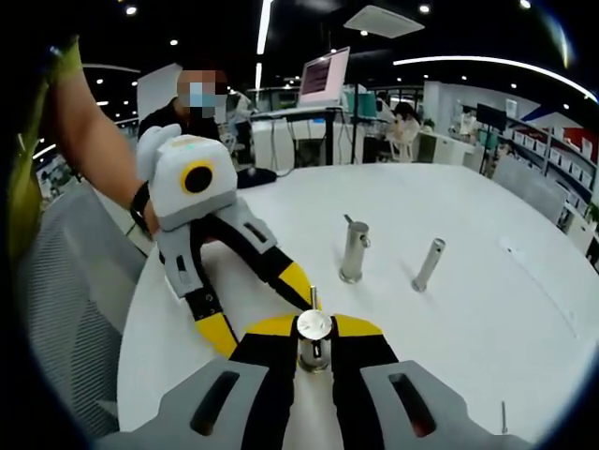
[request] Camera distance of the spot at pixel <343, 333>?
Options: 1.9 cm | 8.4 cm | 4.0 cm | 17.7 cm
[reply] 8.4 cm
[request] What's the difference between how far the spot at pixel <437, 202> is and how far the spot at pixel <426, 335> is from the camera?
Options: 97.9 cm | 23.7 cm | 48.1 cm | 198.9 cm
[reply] 23.7 cm
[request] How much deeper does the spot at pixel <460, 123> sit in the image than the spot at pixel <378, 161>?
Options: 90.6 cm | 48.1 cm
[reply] 90.6 cm
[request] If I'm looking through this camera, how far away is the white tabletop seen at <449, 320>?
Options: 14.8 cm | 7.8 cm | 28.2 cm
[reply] 14.8 cm
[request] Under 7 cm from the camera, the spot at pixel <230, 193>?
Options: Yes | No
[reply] No
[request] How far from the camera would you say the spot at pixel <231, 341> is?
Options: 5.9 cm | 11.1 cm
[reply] 11.1 cm
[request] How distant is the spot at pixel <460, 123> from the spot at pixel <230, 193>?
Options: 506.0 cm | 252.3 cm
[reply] 506.0 cm
